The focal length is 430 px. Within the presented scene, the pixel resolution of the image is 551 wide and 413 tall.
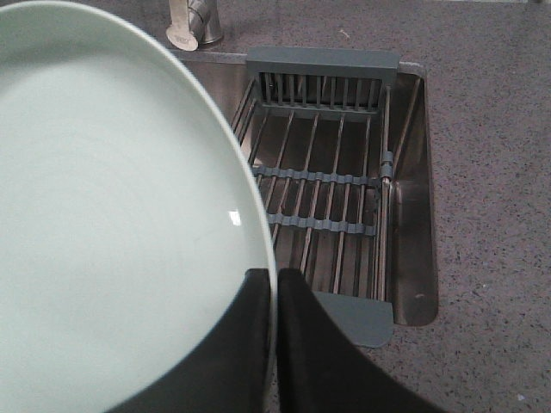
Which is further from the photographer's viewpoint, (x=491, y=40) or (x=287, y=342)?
(x=491, y=40)

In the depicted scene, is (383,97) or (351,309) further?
(383,97)

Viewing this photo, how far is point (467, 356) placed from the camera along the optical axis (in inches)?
11.20

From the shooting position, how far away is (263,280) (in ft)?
0.35

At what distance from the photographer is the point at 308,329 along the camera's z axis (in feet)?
0.28

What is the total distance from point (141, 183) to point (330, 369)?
0.12 m

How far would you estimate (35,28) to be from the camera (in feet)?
0.55

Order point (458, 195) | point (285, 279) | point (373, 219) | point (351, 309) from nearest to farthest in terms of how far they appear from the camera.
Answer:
1. point (285, 279)
2. point (351, 309)
3. point (458, 195)
4. point (373, 219)

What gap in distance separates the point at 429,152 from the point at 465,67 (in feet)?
0.54

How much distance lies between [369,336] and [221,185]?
0.629 feet

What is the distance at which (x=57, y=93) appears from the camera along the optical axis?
0.18 metres

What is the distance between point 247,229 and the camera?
0.15 meters

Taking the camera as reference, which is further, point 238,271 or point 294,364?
point 238,271

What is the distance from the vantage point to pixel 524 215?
1.192 feet

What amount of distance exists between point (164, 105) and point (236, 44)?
18.17 inches

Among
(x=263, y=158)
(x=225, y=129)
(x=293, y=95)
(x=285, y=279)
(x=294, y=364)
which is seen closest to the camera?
(x=294, y=364)

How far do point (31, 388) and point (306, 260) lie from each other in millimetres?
254

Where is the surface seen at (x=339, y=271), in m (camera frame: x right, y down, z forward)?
(0.053, 0.069, 0.373)

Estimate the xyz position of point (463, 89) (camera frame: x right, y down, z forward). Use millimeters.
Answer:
(211, -117, 495)

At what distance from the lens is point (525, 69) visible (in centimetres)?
51.2

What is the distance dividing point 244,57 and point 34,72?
0.42 meters

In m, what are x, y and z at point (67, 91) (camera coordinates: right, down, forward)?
(-0.086, -0.041, 0.175)

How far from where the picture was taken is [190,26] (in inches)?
20.30
